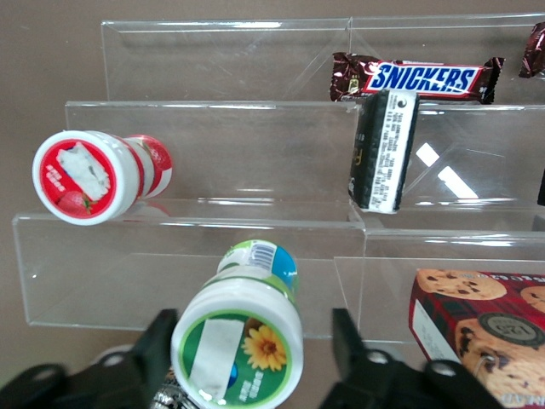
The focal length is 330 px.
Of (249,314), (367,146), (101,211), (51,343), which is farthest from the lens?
(51,343)

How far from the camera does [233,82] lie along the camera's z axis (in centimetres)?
33.3

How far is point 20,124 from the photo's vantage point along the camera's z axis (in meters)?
0.354

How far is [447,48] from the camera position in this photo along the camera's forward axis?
31.5cm

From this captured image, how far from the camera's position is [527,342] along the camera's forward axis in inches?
5.29

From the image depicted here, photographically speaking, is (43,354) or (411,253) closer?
(411,253)

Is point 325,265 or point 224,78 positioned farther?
point 224,78

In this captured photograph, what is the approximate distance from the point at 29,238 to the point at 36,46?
23.9 cm

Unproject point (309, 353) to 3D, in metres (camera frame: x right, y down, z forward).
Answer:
(0.039, 0.174, 0.382)

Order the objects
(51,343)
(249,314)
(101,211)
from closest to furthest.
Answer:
(249,314) → (101,211) → (51,343)

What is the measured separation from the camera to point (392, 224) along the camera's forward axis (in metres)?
0.221

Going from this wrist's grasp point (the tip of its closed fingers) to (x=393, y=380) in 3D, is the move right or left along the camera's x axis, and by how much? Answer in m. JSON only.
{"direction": "right", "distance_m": 0.043}

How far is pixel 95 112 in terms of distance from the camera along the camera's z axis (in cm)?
25.7

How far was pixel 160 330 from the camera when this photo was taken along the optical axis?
0.124 metres

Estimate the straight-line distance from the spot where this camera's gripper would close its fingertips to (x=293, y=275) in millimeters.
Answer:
47

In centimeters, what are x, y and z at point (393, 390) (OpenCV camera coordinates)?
(3.2, 5.1, 8.9)

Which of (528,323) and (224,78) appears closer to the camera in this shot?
(528,323)

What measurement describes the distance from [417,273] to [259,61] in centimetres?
24.8

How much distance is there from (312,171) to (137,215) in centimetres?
13.9

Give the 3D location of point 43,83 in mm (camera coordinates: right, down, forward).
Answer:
(-246, -129, 344)

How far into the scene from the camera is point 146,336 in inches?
4.64

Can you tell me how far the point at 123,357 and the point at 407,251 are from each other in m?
0.170

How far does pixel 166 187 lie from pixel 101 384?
19.9 centimetres

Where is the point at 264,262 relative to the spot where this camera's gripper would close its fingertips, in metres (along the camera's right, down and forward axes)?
(0.003, -0.022, 0.025)

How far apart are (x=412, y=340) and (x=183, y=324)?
0.512 feet

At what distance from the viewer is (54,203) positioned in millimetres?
188

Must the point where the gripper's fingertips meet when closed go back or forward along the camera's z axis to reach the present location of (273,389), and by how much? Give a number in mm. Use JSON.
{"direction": "back", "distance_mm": 22}
